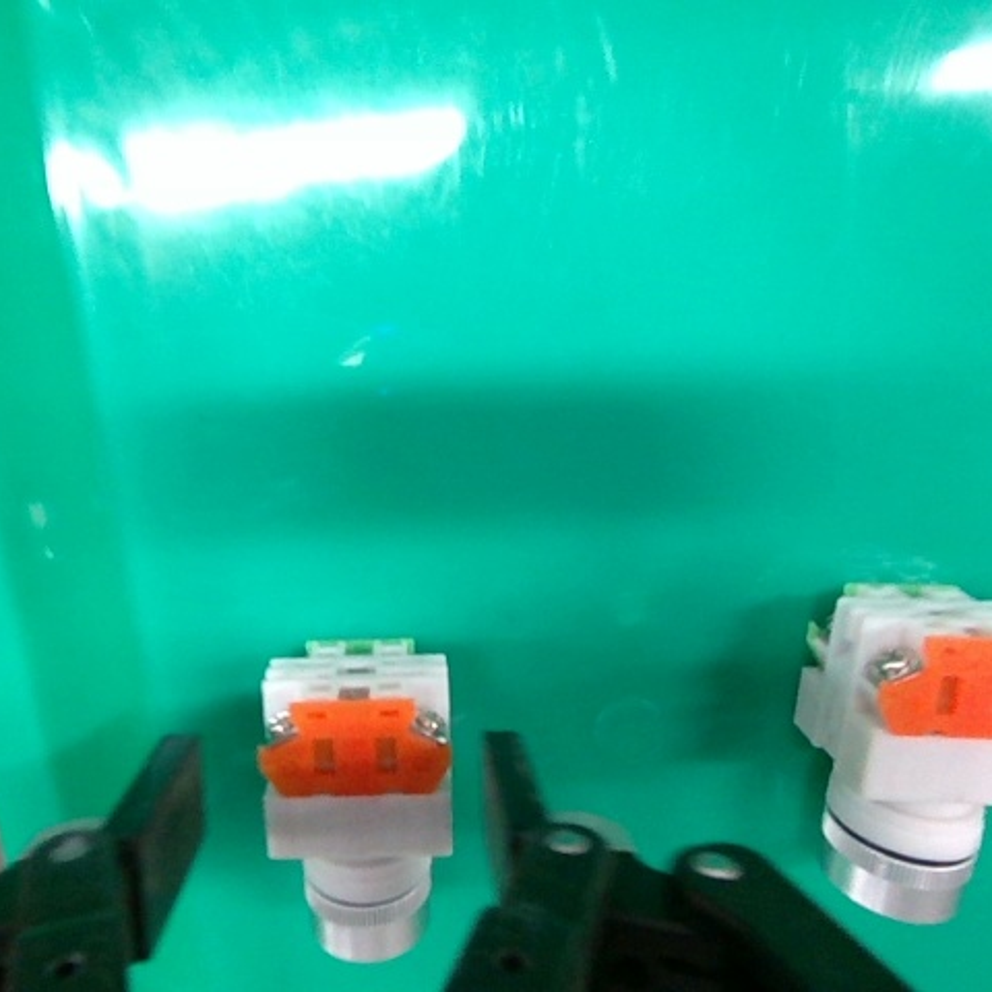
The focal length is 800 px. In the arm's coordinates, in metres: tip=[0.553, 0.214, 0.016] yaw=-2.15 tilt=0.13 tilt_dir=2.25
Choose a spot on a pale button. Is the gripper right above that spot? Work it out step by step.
Pale button: pixel (352, 796)
Where the gripper would land: (342, 807)
Gap right in the image ≈ 0.003 m
Gap up in the image ≈ 0.009 m
Image right, in the arm's axes = (cos(yaw), sin(yaw)) = (cos(-2.15), sin(-2.15)) = (-0.547, -0.837)
Image up, in the arm's axes = (-sin(yaw), cos(yaw)) = (0.837, -0.547)
Move = gap right × image right + gap up × image up = 0.003 × (-0.547, -0.837) + 0.009 × (0.837, -0.547) = (0.006, -0.007) m
Target = tip + move = (0.553, 0.214) + (0.006, -0.007) = (0.559, 0.207) m
Length of the move = √(0.006² + (-0.007)²) = 0.009 m
Lined up (within 0.02 m)? 0.009 < 0.02, so yes
